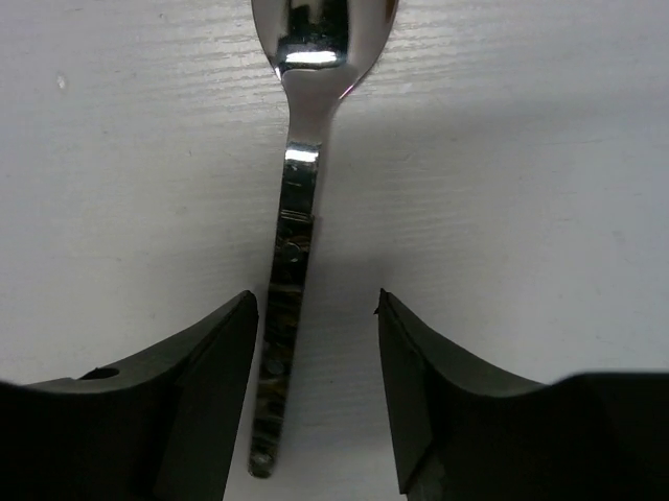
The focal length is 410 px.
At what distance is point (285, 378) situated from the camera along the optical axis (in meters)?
0.156

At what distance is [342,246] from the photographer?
14.6 centimetres

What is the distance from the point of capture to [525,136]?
0.441ft

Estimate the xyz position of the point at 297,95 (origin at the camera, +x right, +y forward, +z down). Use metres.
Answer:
(-0.011, 0.124, -0.049)

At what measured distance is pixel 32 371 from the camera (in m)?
0.163

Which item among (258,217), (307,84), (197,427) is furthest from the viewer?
(258,217)

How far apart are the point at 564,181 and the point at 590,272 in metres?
0.037

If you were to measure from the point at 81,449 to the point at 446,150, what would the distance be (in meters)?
0.125

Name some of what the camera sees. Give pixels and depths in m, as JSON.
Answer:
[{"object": "polished silver steel spoon", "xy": [298, 188], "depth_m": 0.132}]

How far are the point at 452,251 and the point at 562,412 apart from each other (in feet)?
0.372

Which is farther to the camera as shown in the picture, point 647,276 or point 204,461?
point 647,276

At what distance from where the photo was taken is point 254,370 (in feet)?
0.528

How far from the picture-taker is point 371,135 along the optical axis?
135mm

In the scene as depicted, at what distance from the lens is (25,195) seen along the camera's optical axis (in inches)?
5.55

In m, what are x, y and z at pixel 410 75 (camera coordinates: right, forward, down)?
(0.024, 0.129, -0.057)

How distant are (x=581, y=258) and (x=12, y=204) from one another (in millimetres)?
204

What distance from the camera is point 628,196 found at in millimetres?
140

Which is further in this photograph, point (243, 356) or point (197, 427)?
point (243, 356)
